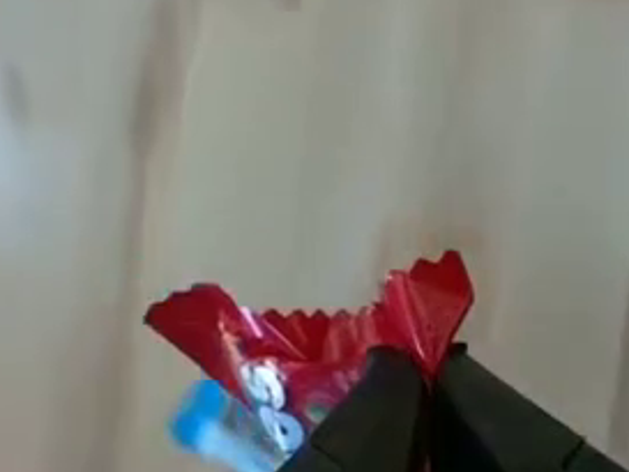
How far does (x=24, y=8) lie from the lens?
332mm

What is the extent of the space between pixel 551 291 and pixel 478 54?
8.6cm

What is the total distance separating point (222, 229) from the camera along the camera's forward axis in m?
0.290

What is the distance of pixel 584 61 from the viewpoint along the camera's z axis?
0.246 metres

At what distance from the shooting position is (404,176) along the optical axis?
0.871 feet

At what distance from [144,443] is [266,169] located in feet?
0.388

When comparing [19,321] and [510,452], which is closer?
[510,452]

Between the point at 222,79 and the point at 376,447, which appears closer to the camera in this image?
the point at 376,447

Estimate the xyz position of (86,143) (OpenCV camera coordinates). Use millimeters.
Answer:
(-94, -38, 316)

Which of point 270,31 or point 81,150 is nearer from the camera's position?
point 270,31

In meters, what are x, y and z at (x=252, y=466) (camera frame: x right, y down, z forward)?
(-0.022, 0.084, 0.272)

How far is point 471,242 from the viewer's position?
0.255 m

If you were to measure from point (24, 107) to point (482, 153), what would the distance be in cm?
19.8

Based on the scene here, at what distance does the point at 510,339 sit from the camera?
248 millimetres

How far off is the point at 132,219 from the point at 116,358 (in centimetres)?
5.6

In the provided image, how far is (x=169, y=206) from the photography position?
0.982ft

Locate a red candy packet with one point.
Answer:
[305, 369]

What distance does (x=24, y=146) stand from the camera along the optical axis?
1.072 feet
